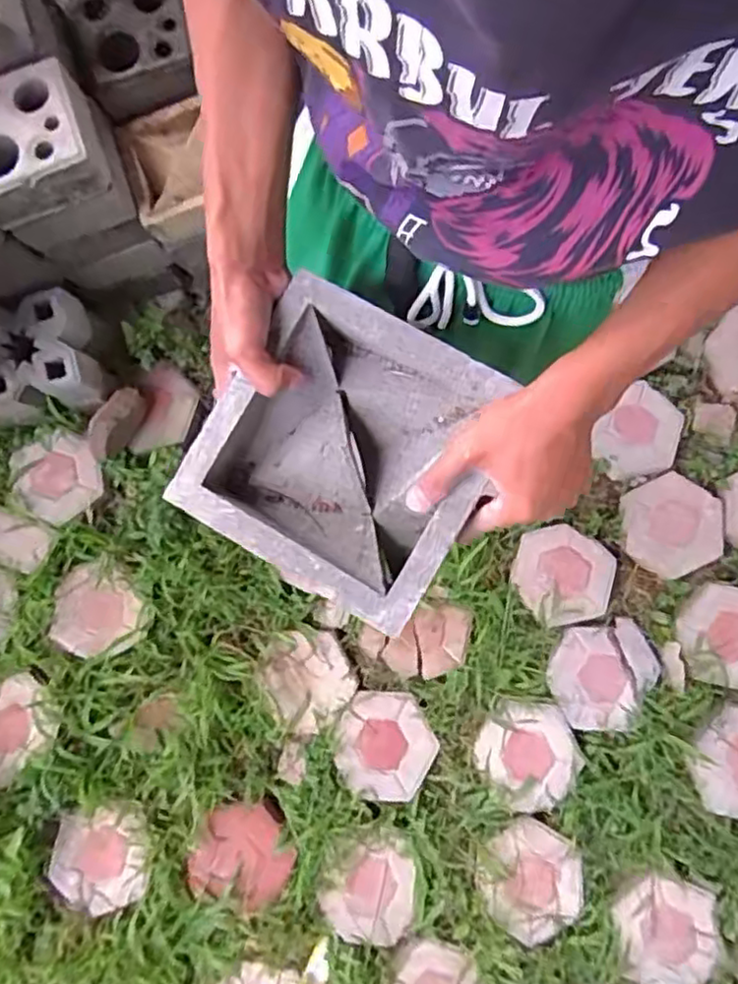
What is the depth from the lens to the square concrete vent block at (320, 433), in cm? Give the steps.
Opposite edges: (428, 335), (284, 581)
Physical size across the view ~ 21.3 cm
Size in the image = sqrt((428 - 284)**2 + (581 - 335)**2) = 285 px
Focal length ~ 670 px
Distance from the camera = focal length * physical size / size in the image = 670 * 21.3 / 285 = 50.1 cm
